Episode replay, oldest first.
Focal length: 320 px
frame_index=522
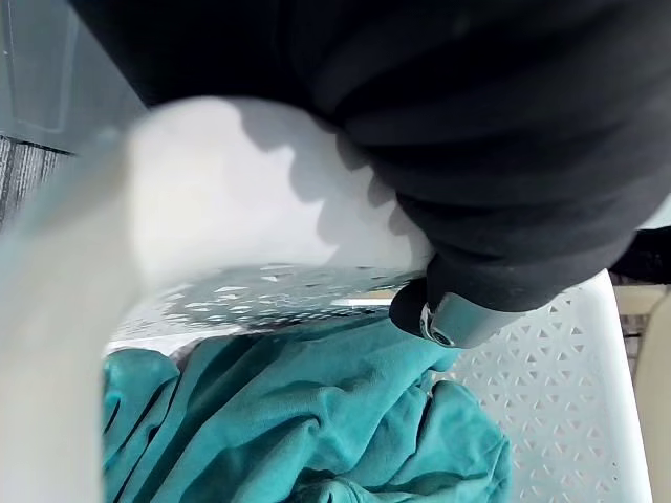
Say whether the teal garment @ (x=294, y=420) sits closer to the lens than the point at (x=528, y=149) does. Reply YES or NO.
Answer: NO
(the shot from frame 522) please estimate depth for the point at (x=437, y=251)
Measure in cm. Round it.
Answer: about 7 centimeters
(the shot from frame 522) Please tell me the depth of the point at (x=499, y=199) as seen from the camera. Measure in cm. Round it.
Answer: about 5 centimeters
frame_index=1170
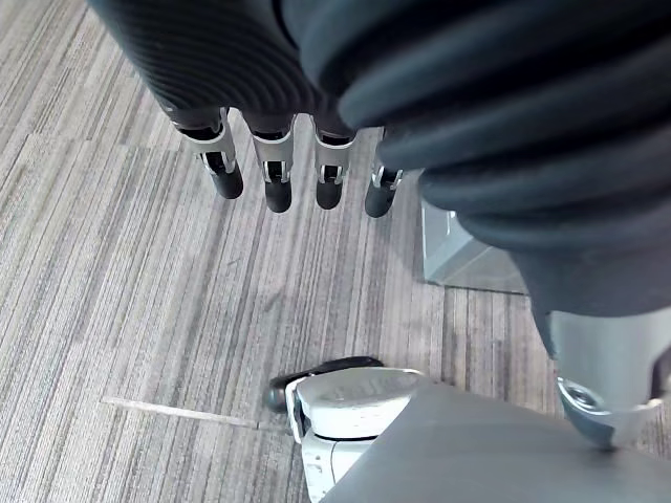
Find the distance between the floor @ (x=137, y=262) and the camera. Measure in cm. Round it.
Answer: about 52 centimeters
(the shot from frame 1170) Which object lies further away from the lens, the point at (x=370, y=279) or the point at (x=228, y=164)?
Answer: the point at (x=370, y=279)
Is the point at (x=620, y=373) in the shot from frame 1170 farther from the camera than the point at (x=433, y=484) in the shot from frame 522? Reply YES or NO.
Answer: NO
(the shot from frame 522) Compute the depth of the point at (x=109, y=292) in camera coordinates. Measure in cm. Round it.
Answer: about 5 centimeters
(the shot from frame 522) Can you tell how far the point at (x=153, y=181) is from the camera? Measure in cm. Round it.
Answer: about 5 centimeters
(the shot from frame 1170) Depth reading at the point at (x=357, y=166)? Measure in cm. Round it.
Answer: about 59 centimeters
